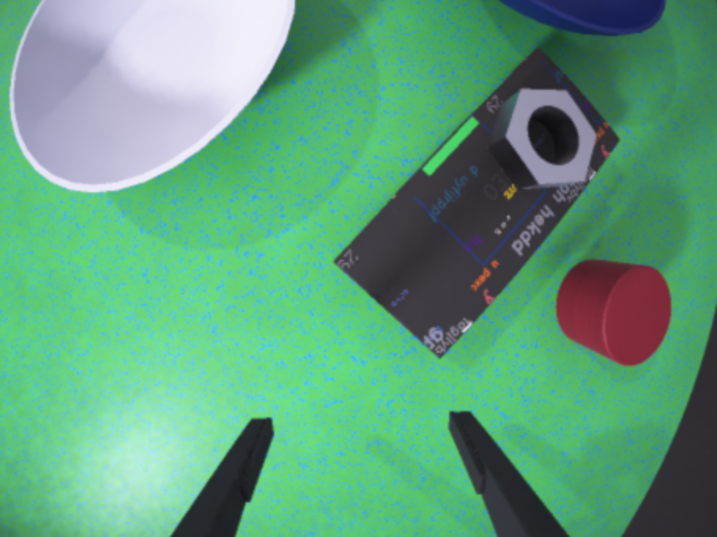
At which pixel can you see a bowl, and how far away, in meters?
[141, 71], 0.160 meters

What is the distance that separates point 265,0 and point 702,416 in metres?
1.645

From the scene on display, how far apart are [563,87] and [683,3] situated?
19.9 centimetres

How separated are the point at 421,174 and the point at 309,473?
16.2 cm

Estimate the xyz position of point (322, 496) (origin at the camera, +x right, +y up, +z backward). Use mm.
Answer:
(-20, -128, -187)

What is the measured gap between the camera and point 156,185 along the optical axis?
0.557 feet

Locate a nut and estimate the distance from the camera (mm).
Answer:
(561,131), 142 mm

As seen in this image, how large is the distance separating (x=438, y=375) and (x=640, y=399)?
0.147m

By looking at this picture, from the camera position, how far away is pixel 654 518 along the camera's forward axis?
3.115 feet

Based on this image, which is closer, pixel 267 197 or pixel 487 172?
pixel 487 172

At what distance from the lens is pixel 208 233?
0.568ft

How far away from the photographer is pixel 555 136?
14.8 cm

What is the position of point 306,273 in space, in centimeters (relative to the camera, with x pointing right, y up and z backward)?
(-2.4, -0.2, -17.6)

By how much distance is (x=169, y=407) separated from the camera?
18.0 cm

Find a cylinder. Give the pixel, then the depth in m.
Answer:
(615, 309), 0.138 m

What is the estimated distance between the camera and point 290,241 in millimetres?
175

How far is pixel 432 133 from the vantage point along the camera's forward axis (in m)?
0.173

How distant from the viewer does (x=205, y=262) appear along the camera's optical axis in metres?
0.174

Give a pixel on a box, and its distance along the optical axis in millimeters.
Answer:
[467,219], 153 millimeters
